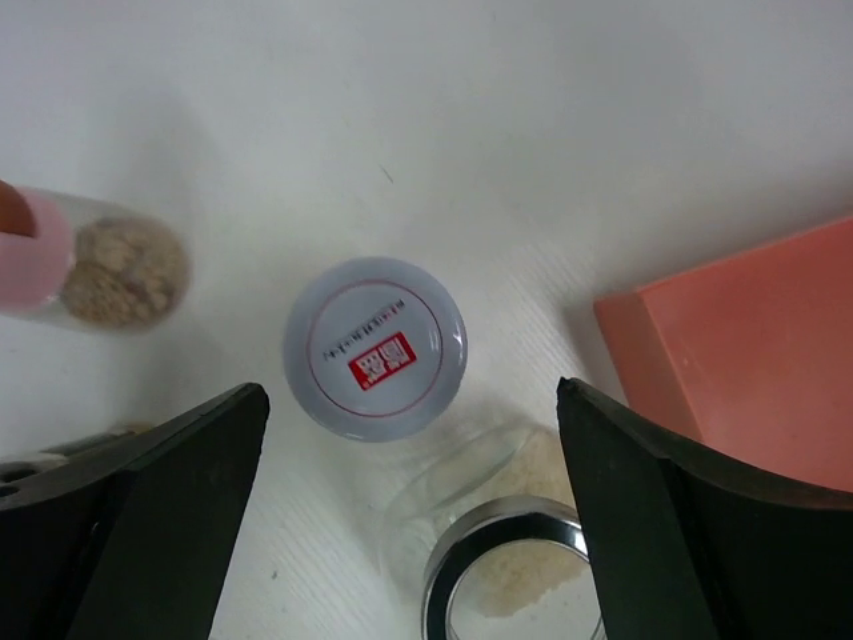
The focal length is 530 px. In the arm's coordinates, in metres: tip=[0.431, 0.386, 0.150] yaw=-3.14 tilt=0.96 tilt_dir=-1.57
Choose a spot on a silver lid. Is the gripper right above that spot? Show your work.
Silver lid: at (376, 347)
Where the gripper would land: (413, 388)
Gap right in the image ≈ -0.012 m
Gap up in the image ≈ 0.013 m
Image right, in the arm's axes = (cos(yaw), sin(yaw)) = (cos(-3.14), sin(-3.14)) = (-1.000, -0.002)
Image up, in the arm's axes = (-sin(yaw), cos(yaw)) = (0.002, -1.000)
Move = gap right × image right + gap up × image up = -0.012 × (-1.000, -0.002) + 0.013 × (0.002, -1.000) = (0.012, -0.013) m
Target = tip + move = (0.431, 0.386) + (0.012, -0.013) = (0.443, 0.373) m
Length of the move = √(0.012² + (-0.013)²) = 0.018 m
Lined up (within 0.02 m)? 0.018 < 0.02, so yes
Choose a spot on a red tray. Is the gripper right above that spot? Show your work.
Red tray: at (747, 347)
Where the gripper would land: (413, 388)
Gap right in the image ≈ 0.163 m
Gap up in the image ≈ 0.015 m
Image right, in the arm's axes = (cos(yaw), sin(yaw)) = (cos(-3.14), sin(-3.14)) = (-1.000, -0.002)
Image up, in the arm's axes = (-sin(yaw), cos(yaw)) = (0.002, -1.000)
Move = gap right × image right + gap up × image up = 0.163 × (-1.000, -0.002) + 0.015 × (0.002, -1.000) = (-0.163, -0.015) m
Target = tip + move = (0.431, 0.386) + (-0.163, -0.015) = (0.268, 0.371) m
Length of the move = √((-0.163)² + (-0.015)²) = 0.164 m
Lined up (within 0.02 m)? 0.164 ≥ 0.02, so no
